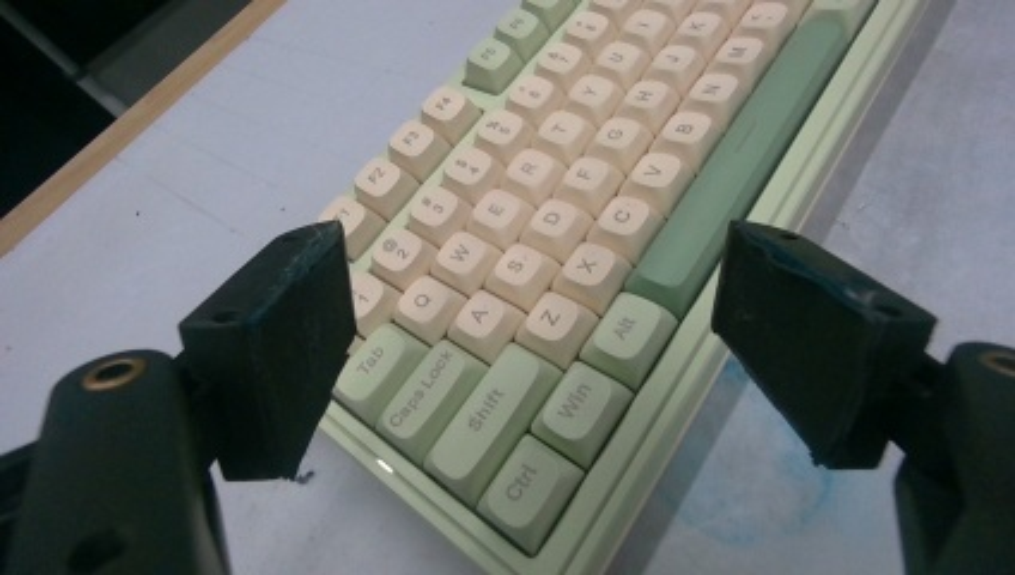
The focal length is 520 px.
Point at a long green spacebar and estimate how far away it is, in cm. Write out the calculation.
Position in the image: (673, 269)
Edges: (718, 147), (766, 179)
Size in pixels = sqrt((766 - 718)^2 + (179 - 147)^2) = 58 px
True size ≈ 1.7 cm
Depth = focal length * true size / size in pixels = 520 * 1.7 / 58 = 15.2 cm
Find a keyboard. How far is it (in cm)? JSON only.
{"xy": [640, 120], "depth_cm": 17.3}
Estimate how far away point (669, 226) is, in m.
0.149
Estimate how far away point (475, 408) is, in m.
0.135
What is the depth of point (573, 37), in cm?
19.6
